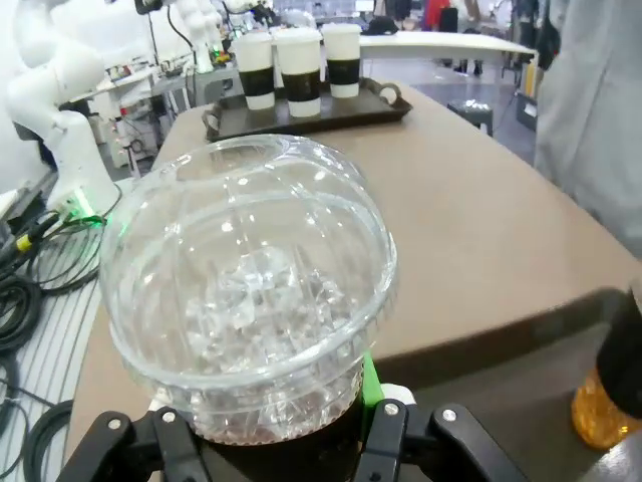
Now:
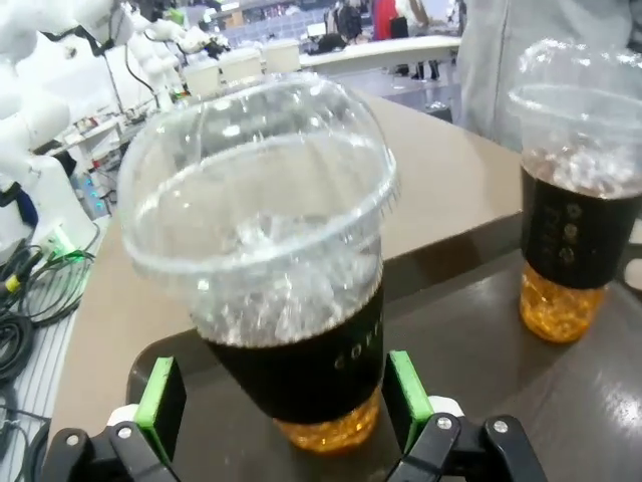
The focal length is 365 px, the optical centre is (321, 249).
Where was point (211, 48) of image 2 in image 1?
[257, 11]
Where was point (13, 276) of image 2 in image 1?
[25, 235]
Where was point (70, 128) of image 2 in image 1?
[102, 74]
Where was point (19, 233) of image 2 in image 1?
[37, 170]
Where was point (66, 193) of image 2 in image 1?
[91, 152]
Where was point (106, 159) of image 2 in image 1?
[135, 107]
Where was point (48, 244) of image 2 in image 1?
[66, 204]
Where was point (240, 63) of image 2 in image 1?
[298, 45]
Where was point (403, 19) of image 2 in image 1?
[454, 10]
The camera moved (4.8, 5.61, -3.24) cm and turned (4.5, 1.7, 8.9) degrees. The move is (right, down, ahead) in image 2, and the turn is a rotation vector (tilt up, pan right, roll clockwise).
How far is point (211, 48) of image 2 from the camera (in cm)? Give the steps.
Match in image 1: (257, 11)
Lens distortion: too large to triangulate
Depth ≈ 220.7 cm
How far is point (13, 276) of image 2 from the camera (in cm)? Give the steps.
Match in image 1: (25, 235)
Lens distortion: too large to triangulate
Depth ≈ 61.8 cm
